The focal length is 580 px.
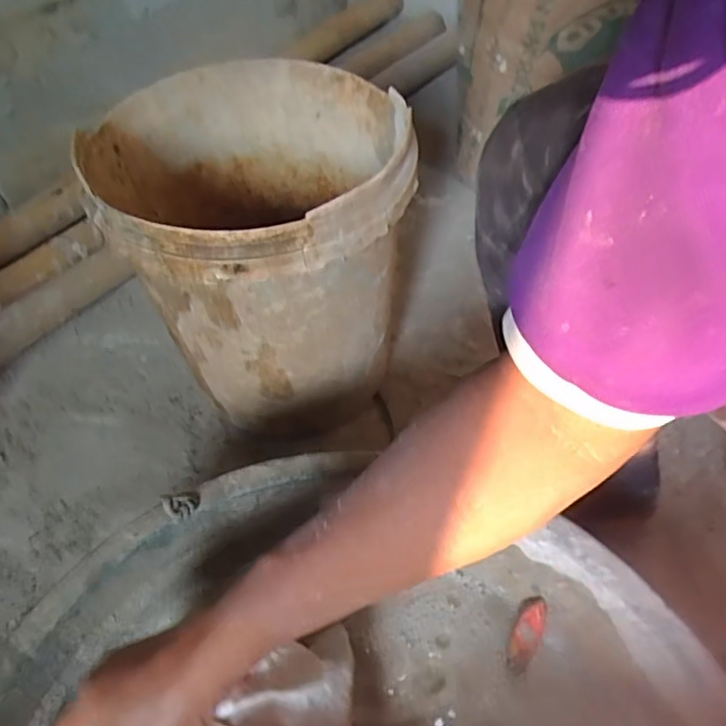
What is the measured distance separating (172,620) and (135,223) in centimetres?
33.2

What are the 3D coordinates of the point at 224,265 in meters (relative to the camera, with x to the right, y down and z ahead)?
(-0.111, -0.078, 0.467)

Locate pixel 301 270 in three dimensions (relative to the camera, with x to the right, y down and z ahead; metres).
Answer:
(-0.051, -0.078, 0.484)

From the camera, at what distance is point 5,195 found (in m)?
0.86

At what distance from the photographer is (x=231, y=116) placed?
667mm

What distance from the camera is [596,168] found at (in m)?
0.23

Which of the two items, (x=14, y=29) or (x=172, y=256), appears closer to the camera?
(x=172, y=256)

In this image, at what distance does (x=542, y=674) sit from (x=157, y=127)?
64.3 cm

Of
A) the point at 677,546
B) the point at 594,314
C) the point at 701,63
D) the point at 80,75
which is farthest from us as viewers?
the point at 80,75

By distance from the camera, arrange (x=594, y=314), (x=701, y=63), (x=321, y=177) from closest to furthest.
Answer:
(x=701, y=63) → (x=594, y=314) → (x=321, y=177)

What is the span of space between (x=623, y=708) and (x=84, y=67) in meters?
1.01

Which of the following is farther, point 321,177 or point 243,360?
point 321,177

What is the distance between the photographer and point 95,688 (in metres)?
0.33

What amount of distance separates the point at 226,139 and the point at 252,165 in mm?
46

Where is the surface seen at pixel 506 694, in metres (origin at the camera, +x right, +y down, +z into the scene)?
(0.116, 0.268, 0.469)

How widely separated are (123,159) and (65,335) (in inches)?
12.50

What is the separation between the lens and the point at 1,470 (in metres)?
0.70

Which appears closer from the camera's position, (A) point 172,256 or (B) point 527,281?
(B) point 527,281

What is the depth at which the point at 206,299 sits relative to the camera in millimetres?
535

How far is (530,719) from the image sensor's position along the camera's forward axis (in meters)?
0.46

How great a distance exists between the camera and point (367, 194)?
479mm

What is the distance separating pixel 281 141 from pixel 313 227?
28.6 centimetres

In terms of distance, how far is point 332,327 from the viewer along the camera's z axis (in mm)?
577
